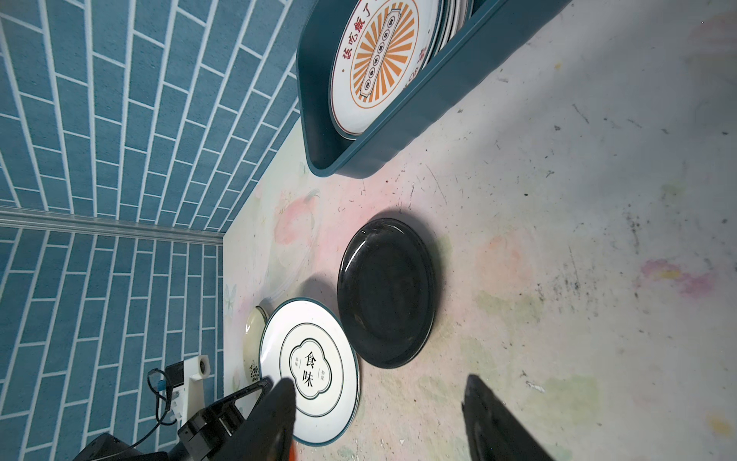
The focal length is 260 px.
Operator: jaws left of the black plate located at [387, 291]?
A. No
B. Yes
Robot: B
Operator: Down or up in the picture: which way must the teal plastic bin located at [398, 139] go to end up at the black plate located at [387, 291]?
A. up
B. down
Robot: B
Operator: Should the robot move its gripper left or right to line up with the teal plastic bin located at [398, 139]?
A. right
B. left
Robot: A
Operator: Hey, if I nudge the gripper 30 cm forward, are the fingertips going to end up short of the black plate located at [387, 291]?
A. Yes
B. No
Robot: B
